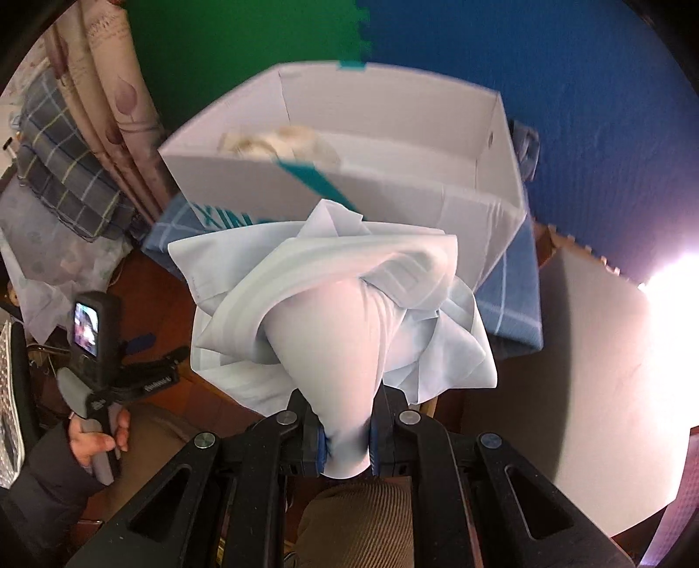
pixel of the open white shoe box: (x=393, y=131)
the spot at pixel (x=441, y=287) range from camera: 10.6 centimetres
